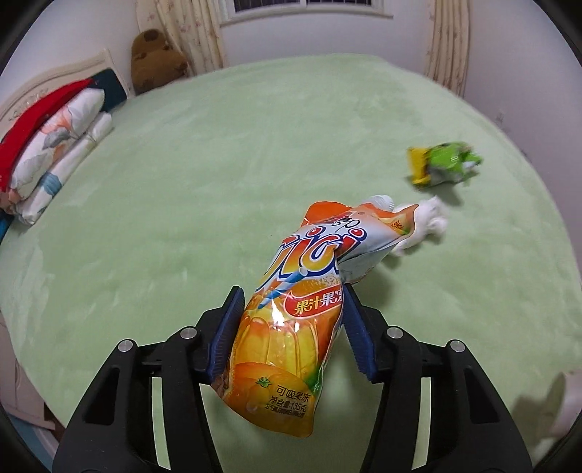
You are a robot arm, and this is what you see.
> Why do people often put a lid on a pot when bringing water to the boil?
The lid traps heat and steam, so the water boils sooner.
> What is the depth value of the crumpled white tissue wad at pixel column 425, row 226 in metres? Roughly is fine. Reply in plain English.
Around 0.17 m.
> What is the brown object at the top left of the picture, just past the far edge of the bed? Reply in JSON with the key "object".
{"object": "brown rounded item, possibly a bag or plush toy"}
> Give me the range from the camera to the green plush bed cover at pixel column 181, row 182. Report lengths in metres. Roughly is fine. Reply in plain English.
0.29 m, roughly.
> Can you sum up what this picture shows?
A black two-fingered gripper holds a shiny orange, red and blue packet above a bed with a pale green cover, where a white crumpled item and a green-and-yellow wrapper also lie.
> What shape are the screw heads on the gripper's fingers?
Small and round
